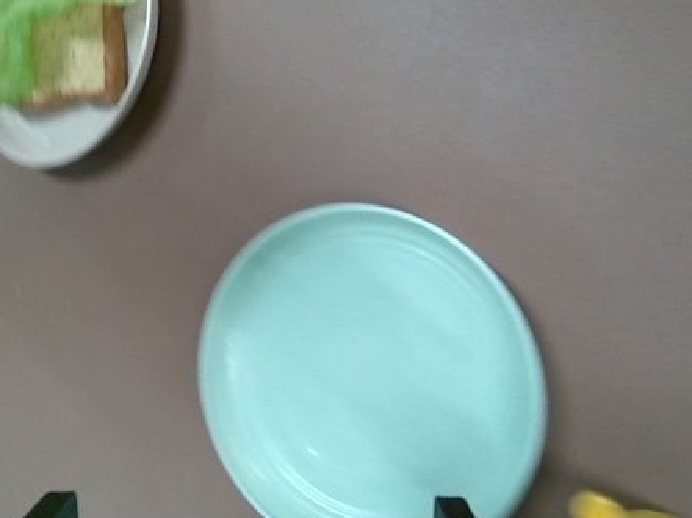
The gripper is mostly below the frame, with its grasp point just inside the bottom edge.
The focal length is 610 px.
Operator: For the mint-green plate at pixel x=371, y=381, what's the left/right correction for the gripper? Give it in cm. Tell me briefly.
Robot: Close to 5cm to the right.
